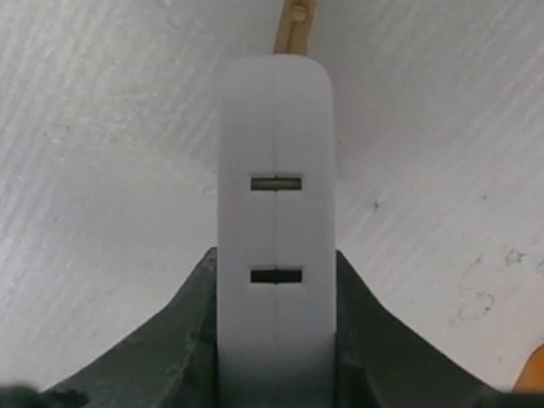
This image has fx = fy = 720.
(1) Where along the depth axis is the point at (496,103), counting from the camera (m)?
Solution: 0.156
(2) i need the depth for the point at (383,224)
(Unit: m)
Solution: 0.174
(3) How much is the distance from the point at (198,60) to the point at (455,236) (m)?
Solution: 0.077
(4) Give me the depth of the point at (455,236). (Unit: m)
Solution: 0.176
